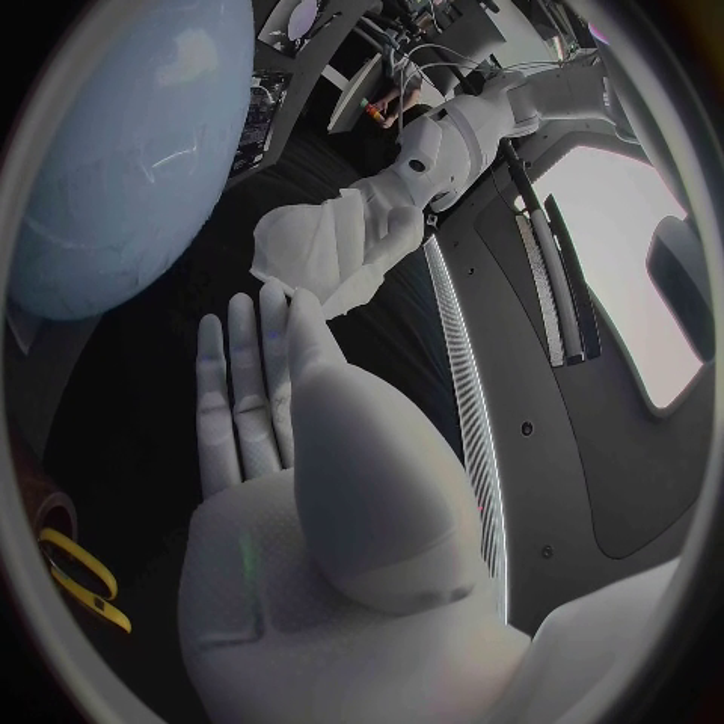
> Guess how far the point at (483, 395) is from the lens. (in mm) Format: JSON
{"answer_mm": 1355}
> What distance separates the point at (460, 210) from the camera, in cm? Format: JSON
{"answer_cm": 230.3}
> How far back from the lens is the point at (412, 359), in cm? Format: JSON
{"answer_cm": 125.2}
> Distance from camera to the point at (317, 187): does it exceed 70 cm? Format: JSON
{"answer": true}
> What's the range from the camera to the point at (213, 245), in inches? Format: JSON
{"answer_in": 25.5}
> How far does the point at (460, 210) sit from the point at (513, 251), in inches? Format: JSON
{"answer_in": 47.2}
